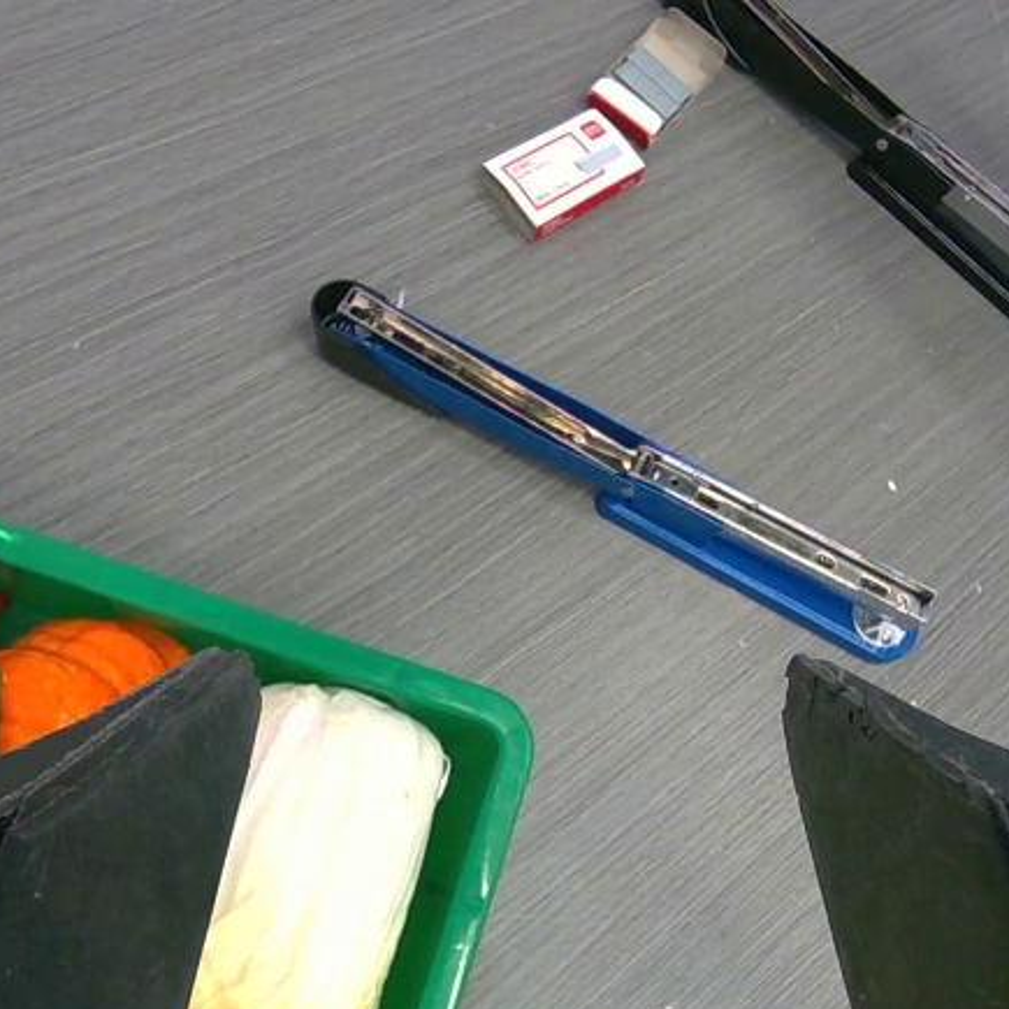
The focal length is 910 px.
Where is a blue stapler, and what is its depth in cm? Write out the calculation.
Pixel: (666, 499)
Endpoints: (312, 310), (917, 634)
Span in pixels = √((917 - 312)² + (634 - 310)²) = 686 px
Actual span ≈ 28.8 cm
Depth = focal length × actual span / span in pixels = 910 × 28.8 / 686 = 38.2 cm
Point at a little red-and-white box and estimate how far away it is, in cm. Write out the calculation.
Pixel: (578, 163)
Endpoints: (543, 135), (587, 211)
Span in pixels = √((587 - 543)² + (211 - 135)²) = 88 px
Actual span ≈ 4.2 cm
Depth = focal length × actual span / span in pixels = 910 × 4.2 / 88 = 43.4 cm
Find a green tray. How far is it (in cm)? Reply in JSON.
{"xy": [49, 578], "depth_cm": 26.9}
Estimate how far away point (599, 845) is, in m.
0.347
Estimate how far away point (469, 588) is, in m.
0.362
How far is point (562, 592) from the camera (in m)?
0.372
